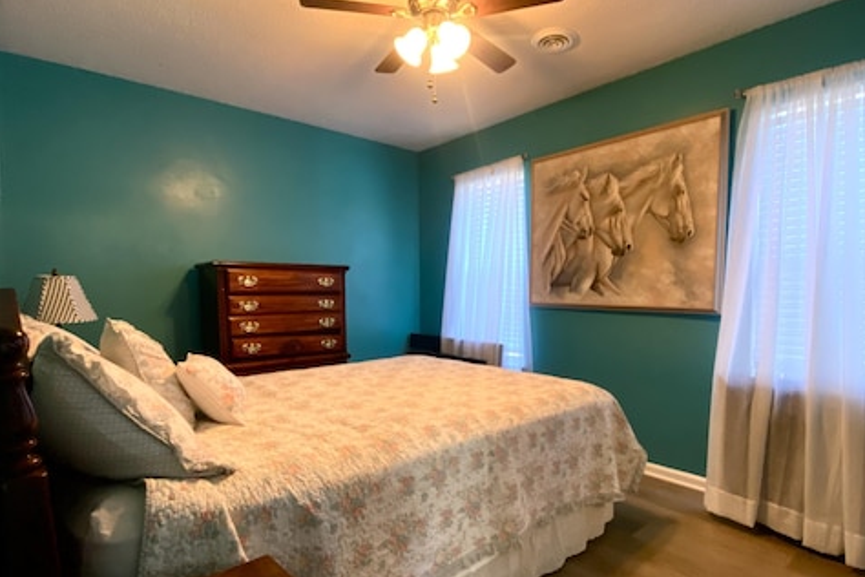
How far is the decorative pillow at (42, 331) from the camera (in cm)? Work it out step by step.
Opposite edges: (29, 315), (29, 359)
Actual span ≈ 14.1 cm
Span in pixels = 359 − 315 = 44 px
Focal length ≈ 450 px
Depth = focal length × actual span ÷ span in pixels = 450 × 14.1 ÷ 44 = 144.2 cm
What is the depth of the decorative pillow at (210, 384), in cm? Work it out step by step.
Opposite edges: (179, 361), (241, 423)
Actual span ≈ 30.3 cm
Span in pixels = √((241 − 179)² + (423 − 361)²) = 88 px
Depth = focal length × actual span ÷ span in pixels = 450 × 30.3 ÷ 88 = 154.9 cm
